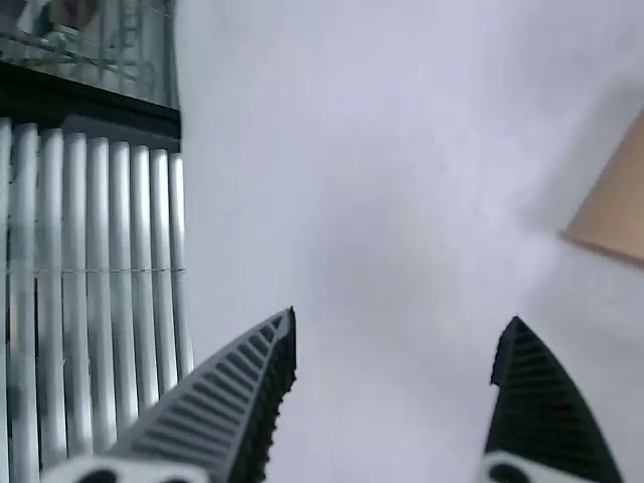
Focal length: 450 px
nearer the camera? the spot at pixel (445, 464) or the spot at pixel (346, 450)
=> The spot at pixel (445, 464)
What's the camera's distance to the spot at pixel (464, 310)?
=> About 27.3 cm
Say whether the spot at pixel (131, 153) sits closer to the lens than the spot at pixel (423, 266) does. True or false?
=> False
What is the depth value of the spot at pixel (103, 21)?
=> About 54.8 cm
